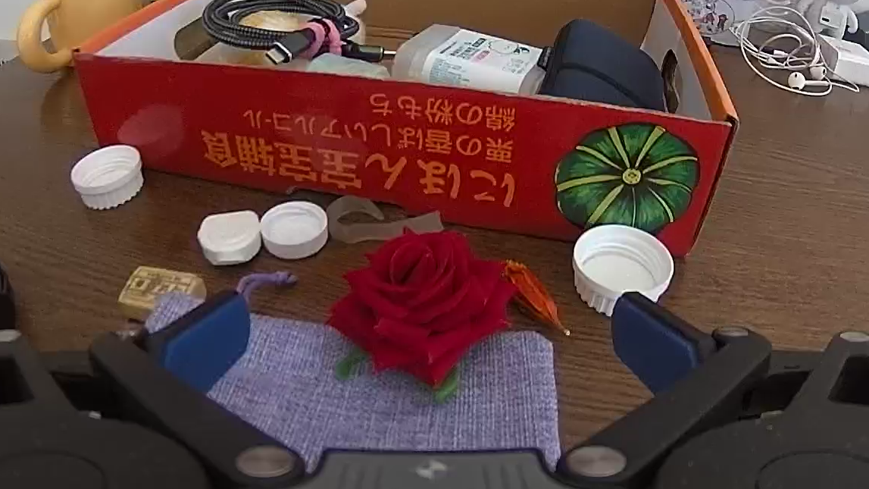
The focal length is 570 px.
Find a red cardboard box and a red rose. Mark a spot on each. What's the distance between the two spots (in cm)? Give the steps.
Red cardboard box: at (403, 147), depth ≈ 23.6 cm
Red rose: at (426, 306), depth ≈ 17.1 cm
Gap across the image ≈ 5.2 cm
Depth gap = 23.6 − 17.1 = 6.5 cm
Total distance = √(gap across the image² + depth gap²) = √(5.2² + 6.5²) = 8.3 cm
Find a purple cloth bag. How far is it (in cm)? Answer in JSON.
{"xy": [388, 382], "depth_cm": 17.8}
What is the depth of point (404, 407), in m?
0.168
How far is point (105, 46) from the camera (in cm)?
27.9
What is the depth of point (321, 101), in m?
0.233
